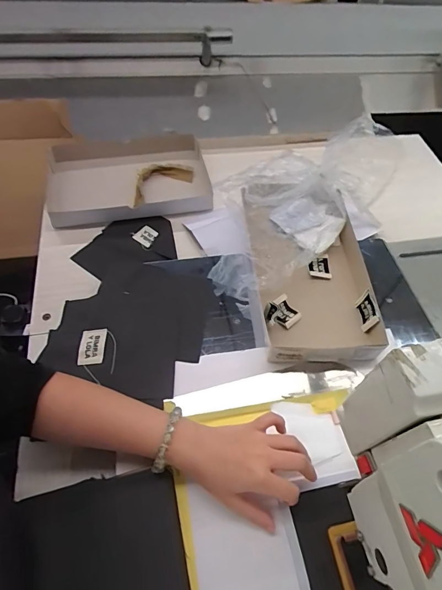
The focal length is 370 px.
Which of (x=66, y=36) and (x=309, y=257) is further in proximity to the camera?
(x=66, y=36)

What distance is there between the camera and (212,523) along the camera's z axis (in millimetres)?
391

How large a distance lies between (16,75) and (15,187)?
1.063 feet

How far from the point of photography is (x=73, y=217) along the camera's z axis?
619mm

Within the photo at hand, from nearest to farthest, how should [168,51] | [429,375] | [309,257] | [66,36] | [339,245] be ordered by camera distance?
[429,375] < [309,257] < [339,245] < [66,36] < [168,51]

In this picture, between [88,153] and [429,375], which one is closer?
[429,375]

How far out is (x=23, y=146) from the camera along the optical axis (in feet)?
2.595

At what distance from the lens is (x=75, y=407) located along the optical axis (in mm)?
393

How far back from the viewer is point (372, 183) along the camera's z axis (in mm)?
607

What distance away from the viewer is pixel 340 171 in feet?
2.013

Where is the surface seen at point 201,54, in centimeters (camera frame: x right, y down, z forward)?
(-5.4, -65.8, 101.6)

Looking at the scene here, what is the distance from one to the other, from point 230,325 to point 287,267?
11.9 centimetres

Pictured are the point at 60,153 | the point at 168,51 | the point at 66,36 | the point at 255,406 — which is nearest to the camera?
the point at 255,406

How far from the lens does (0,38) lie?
0.856 meters

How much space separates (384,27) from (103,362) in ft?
5.327

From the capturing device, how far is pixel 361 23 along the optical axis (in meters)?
1.356

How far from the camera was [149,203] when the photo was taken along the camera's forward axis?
0.623 meters

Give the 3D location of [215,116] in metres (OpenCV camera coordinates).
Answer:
(-0.018, -0.565, 1.176)

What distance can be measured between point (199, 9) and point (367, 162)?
938mm

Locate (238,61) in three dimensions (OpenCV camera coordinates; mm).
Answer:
(50, -675, 1073)

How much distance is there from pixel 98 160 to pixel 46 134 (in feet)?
0.532

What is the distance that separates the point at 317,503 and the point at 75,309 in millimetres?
404

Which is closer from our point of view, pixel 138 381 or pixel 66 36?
pixel 138 381
